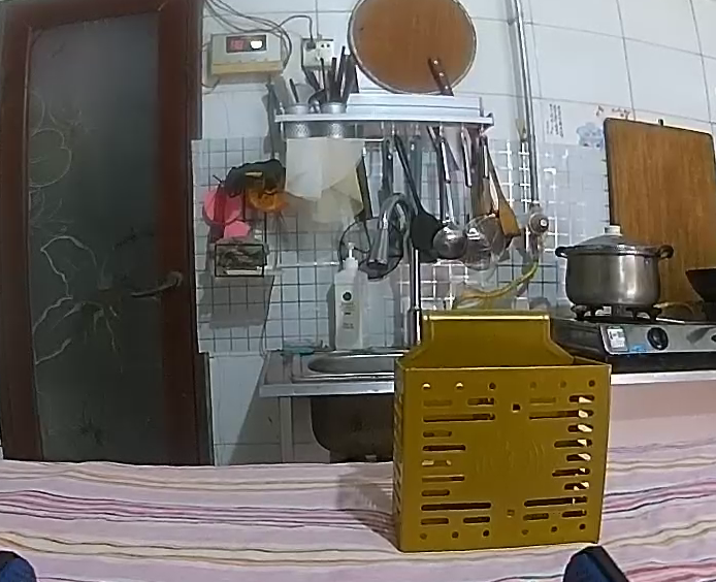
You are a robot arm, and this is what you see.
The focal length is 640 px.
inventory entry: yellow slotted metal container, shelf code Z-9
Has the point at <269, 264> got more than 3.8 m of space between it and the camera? no
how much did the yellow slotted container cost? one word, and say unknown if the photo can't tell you unknown
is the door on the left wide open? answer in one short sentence no, the door looks closed.
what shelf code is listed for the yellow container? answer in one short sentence the shelf code listed is Z-9.
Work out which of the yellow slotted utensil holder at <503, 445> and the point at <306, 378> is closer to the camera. yellow slotted utensil holder at <503, 445>
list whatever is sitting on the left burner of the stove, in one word pot
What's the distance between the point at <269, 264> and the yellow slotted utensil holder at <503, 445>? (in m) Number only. 1.37
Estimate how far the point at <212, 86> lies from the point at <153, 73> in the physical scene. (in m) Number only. 0.18
